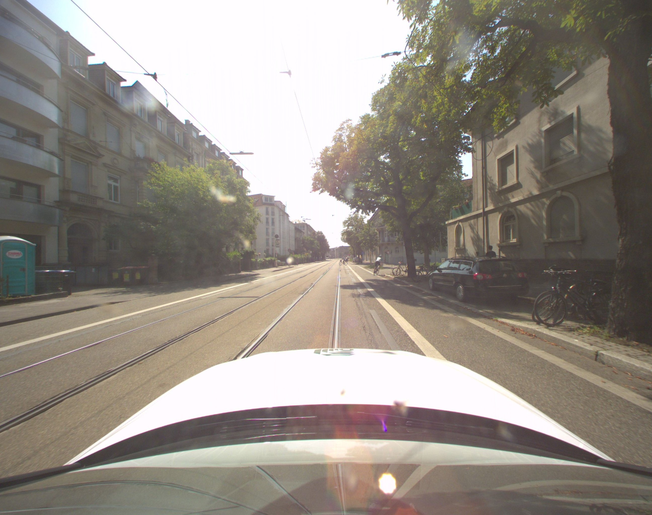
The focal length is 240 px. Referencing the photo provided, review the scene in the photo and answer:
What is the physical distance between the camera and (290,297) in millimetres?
9483

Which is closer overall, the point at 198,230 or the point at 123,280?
the point at 123,280

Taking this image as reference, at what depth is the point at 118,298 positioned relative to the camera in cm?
1012

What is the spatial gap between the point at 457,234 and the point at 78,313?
20.9 meters

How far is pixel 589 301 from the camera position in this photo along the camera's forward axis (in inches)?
189

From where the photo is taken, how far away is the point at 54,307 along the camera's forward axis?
8077 mm

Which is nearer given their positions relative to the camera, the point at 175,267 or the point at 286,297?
the point at 286,297

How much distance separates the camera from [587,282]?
490 centimetres

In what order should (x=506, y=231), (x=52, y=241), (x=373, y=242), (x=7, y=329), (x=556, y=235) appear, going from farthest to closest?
(x=373, y=242) → (x=52, y=241) → (x=506, y=231) → (x=556, y=235) → (x=7, y=329)

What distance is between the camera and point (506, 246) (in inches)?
515

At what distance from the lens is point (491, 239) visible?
47.1 feet

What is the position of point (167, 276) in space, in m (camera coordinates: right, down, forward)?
(-11.39, 1.39, 17.01)

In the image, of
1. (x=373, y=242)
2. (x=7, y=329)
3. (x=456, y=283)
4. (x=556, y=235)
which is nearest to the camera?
(x=7, y=329)

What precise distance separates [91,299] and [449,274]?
45.2ft

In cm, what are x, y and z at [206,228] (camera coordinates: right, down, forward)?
(-946, -208, 1855)

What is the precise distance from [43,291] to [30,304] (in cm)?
227

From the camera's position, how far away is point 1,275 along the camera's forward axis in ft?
28.3

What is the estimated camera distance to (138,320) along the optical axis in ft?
20.6

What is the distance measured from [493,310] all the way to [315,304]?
5.12m

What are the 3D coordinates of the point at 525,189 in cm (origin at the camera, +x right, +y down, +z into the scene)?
(930, -314, 1164)

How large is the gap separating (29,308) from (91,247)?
11732 millimetres

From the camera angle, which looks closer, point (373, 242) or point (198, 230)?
point (198, 230)

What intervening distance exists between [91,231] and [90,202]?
1.97 metres
